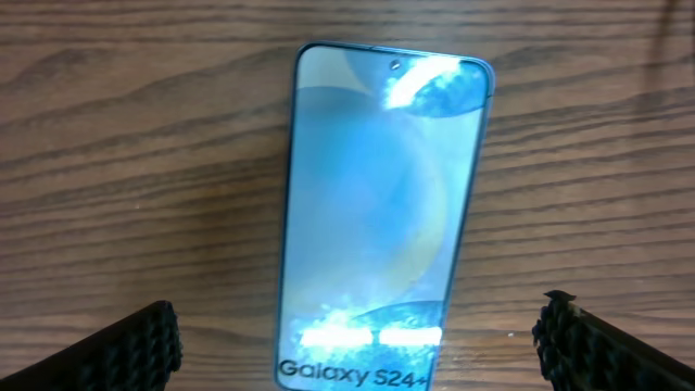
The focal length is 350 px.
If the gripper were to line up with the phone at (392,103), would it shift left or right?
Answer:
right
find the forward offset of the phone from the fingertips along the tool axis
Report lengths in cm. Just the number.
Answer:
6.5
